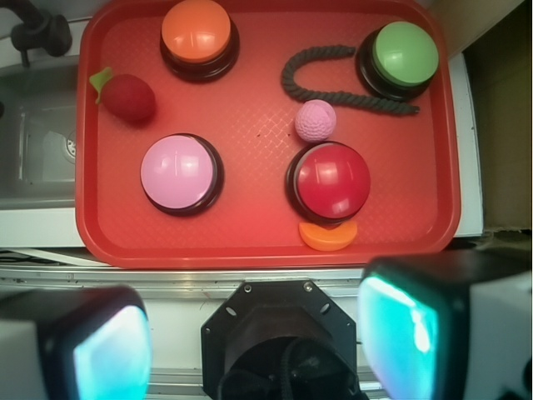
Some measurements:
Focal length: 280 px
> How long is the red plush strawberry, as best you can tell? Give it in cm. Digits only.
7.3
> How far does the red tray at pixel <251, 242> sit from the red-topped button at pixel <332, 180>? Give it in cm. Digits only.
10.4
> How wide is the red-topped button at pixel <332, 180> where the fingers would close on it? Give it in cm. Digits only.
7.4
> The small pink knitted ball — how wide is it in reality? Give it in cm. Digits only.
4.0
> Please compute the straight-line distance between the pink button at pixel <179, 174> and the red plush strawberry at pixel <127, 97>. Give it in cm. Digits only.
9.3
